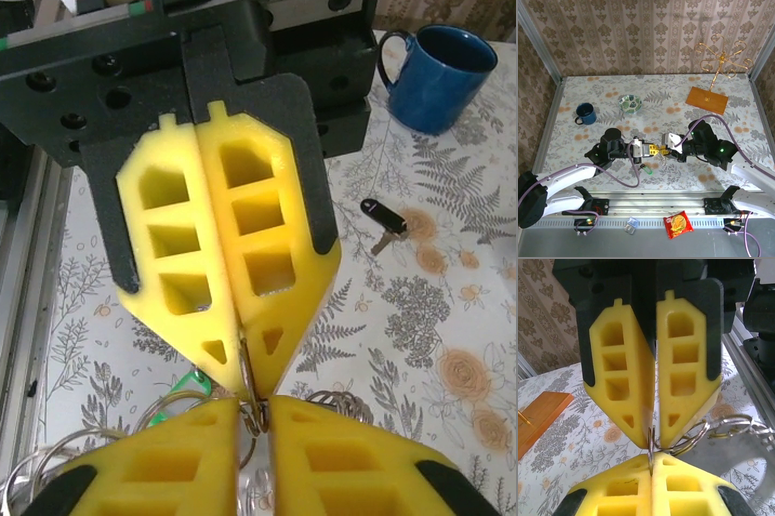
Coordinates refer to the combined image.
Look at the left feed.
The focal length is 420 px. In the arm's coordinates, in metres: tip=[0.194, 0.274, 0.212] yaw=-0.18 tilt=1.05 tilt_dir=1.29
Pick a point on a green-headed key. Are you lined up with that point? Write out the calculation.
Green-headed key: at (183, 383)
Where the gripper would land if lowered straight down: (196, 499)
Error right in the picture ≈ -0.014 m
Error up in the picture ≈ 0.070 m
Picture right, in the arm's axes = (cos(yaw), sin(yaw)) = (cos(-0.18), sin(-0.18)) = (0.984, -0.179)
Picture up, in the arm's axes = (-sin(yaw), cos(yaw)) = (0.179, 0.984)
Move = error right × picture right + error up × picture up = -0.014 × (0.984, -0.179) + 0.070 × (0.179, 0.984) = (-0.001, 0.071) m
Goal = tip + move = (0.194, 0.274) + (-0.001, 0.071) = (0.193, 0.345) m
Distance to move = √((-0.001)² + 0.071²) = 0.071 m
Lined up (within 0.02 m)? 0.071 ≥ 0.02, so no
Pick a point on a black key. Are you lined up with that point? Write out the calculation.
Black key: at (383, 217)
Where the gripper would land if lowered straight down: (196, 499)
Error right in the picture ≈ 0.161 m
Error up in the picture ≈ 0.232 m
Picture right, in the arm's axes = (cos(yaw), sin(yaw)) = (cos(-0.18), sin(-0.18)) = (0.984, -0.179)
Picture up, in the arm's axes = (-sin(yaw), cos(yaw)) = (0.179, 0.984)
Move = error right × picture right + error up × picture up = 0.161 × (0.984, -0.179) + 0.232 × (0.179, 0.984) = (0.200, 0.199) m
Goal = tip + move = (0.194, 0.274) + (0.200, 0.199) = (0.394, 0.473) m
Distance to move = √(0.200² + 0.199²) = 0.282 m
Lined up (within 0.02 m)? 0.282 ≥ 0.02, so no
